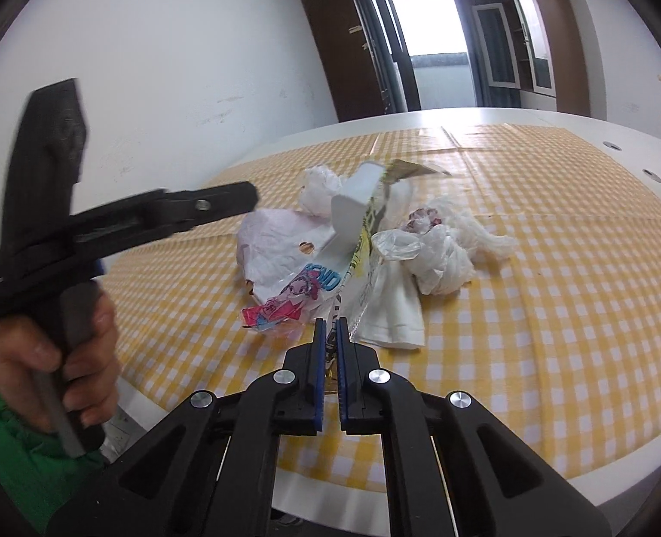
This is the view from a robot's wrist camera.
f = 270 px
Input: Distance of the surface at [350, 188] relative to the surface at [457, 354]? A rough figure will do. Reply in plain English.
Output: They're about 16 cm apart.
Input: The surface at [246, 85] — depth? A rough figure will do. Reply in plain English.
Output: Somewhere near 104 cm.
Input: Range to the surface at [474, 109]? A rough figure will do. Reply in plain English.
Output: Approximately 78 cm.
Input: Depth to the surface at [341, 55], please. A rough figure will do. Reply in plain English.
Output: The depth is 174 cm.
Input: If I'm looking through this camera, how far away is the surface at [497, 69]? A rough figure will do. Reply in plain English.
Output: 183 cm.
